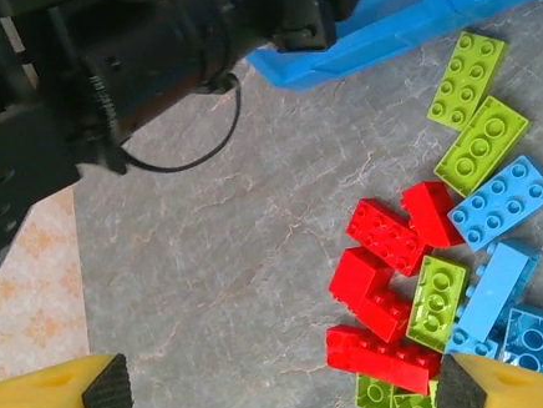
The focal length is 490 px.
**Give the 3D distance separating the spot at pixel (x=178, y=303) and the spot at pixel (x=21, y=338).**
0.339 meters

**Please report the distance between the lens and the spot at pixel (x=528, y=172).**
0.296 meters

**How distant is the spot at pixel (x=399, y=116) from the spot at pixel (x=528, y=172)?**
0.111 meters

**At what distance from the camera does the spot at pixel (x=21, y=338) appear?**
0.757 meters

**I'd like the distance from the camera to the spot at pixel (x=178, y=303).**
0.581 meters

